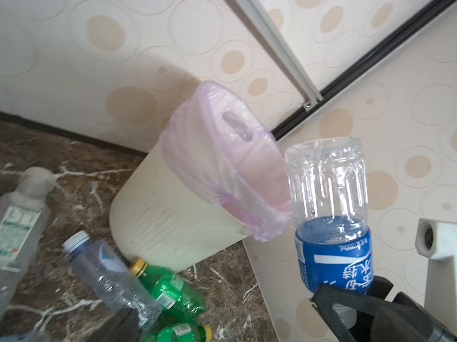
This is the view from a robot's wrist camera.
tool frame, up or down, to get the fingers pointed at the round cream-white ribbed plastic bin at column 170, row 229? down
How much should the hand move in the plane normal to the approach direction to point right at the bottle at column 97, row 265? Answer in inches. 9 to the left, then 7 down
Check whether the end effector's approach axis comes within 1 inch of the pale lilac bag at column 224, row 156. No.
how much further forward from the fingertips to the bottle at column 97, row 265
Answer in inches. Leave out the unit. 8
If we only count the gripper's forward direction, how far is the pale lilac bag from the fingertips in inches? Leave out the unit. 9
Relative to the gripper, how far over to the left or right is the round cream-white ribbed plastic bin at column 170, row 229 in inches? 5 to the left
